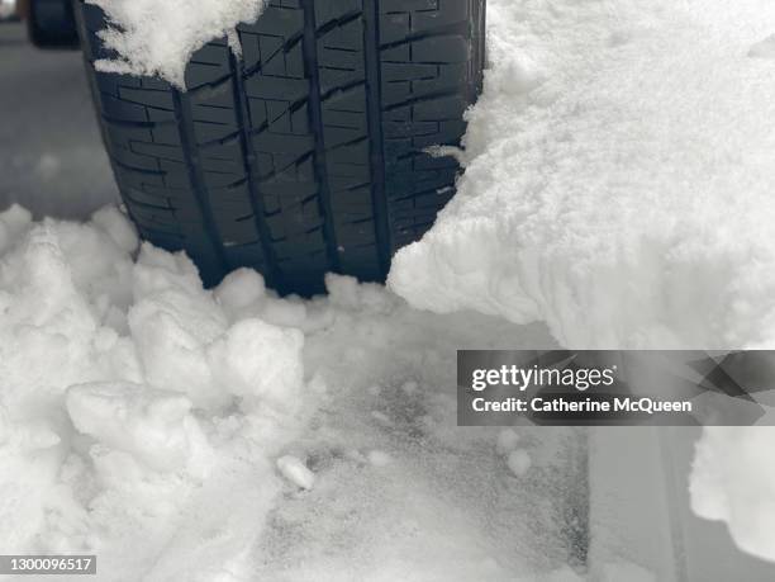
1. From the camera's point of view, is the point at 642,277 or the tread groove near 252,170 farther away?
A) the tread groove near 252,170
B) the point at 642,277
A
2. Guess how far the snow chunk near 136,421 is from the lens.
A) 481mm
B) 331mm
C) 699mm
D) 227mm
C
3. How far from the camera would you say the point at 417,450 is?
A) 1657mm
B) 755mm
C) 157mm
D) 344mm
B
